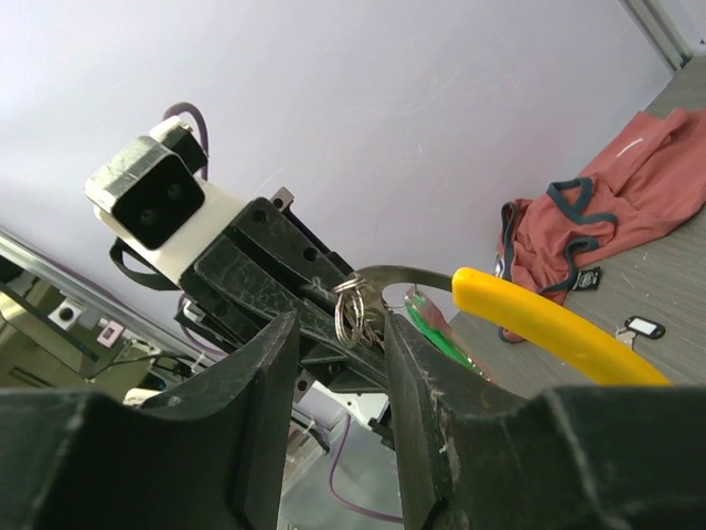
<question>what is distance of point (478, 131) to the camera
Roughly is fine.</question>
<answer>31 inches</answer>
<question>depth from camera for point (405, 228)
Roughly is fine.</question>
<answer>33 inches</answer>
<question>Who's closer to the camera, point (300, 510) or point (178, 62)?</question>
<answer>point (178, 62)</answer>
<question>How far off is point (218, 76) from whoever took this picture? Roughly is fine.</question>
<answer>28 inches</answer>
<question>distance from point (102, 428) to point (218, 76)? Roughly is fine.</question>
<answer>31 inches</answer>
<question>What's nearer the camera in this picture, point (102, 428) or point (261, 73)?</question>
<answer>point (102, 428)</answer>
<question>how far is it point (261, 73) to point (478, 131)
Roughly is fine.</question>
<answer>16 inches</answer>
